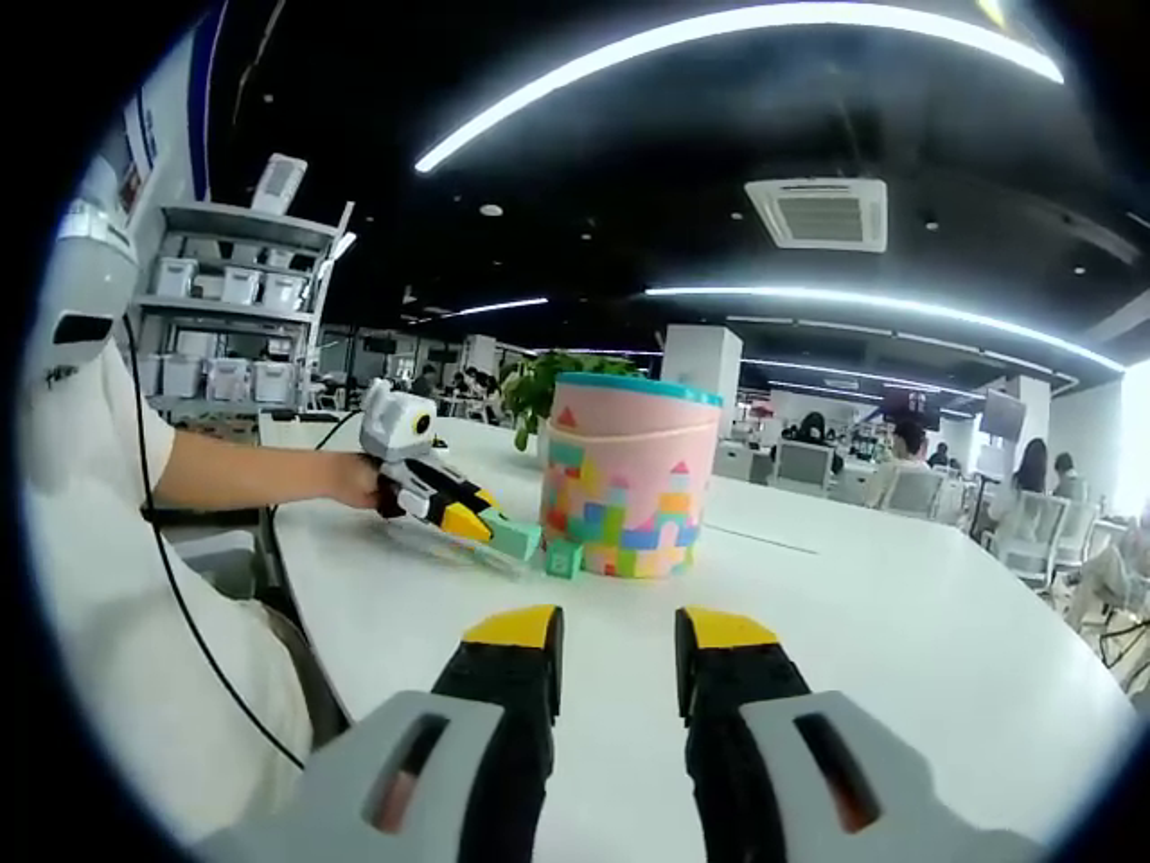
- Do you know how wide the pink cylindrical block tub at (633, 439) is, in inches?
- Approximately 6.8in
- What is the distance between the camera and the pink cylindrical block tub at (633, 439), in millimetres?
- Approximately 361mm
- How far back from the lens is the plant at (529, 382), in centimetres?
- Approximately 84.7cm
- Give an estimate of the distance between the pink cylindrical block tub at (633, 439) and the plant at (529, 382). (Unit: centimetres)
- Approximately 54.1cm
